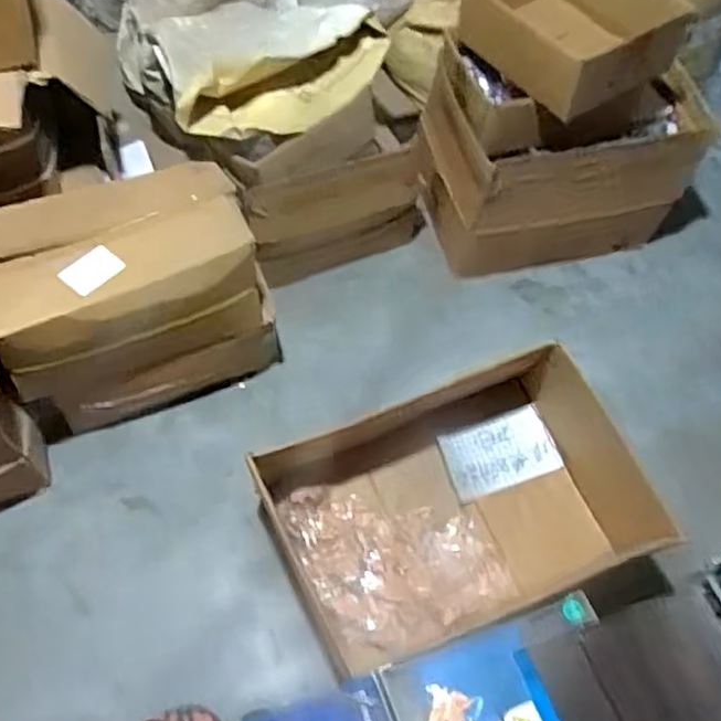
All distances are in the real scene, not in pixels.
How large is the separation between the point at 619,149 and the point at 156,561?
1179mm

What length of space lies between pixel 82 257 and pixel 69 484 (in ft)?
1.584

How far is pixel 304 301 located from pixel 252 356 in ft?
0.769

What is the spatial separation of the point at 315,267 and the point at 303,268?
3.2cm

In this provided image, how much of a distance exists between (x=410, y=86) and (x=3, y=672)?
1.463 metres

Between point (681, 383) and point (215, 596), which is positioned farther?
point (681, 383)

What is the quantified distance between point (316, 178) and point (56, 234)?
498 mm

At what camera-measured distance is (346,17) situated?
4.520 feet

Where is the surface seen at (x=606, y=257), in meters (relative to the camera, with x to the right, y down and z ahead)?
(0.542, -0.232, 1.718)

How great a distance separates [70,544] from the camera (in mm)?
1289

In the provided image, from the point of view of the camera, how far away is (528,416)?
1365 mm

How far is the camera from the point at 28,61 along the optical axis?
3.570ft

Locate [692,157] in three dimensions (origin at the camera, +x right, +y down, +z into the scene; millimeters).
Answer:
(616, -385, 1457)

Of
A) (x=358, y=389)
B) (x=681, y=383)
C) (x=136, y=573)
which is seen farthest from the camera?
(x=681, y=383)

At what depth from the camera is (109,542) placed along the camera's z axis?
130.4 centimetres

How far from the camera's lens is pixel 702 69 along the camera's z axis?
1814 mm

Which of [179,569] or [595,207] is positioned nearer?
[179,569]

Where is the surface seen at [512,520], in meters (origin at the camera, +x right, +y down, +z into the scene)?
(0.260, 0.288, 1.328)

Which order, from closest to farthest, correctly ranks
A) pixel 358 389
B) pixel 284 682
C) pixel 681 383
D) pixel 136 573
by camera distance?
pixel 284 682, pixel 136 573, pixel 358 389, pixel 681 383

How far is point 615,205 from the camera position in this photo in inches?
60.30

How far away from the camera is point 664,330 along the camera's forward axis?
1660mm

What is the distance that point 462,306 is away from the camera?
1615mm
